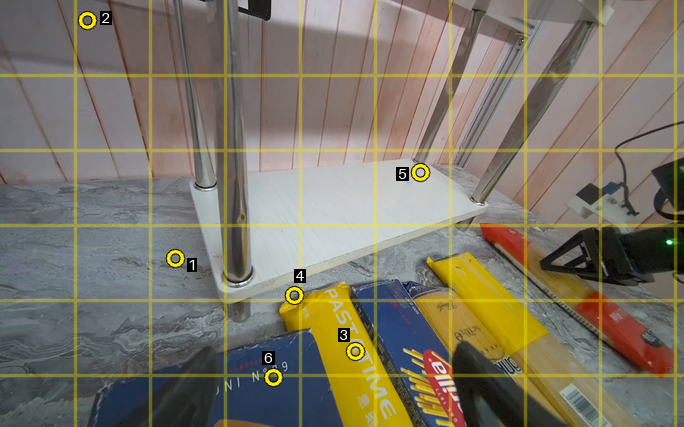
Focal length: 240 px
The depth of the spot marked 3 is 234 mm.
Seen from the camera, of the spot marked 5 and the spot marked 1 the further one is the spot marked 5.
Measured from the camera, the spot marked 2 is 321 mm away.
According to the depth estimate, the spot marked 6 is 176 mm from the camera.
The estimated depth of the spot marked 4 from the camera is 306 mm.
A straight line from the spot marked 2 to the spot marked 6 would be 483 mm long.
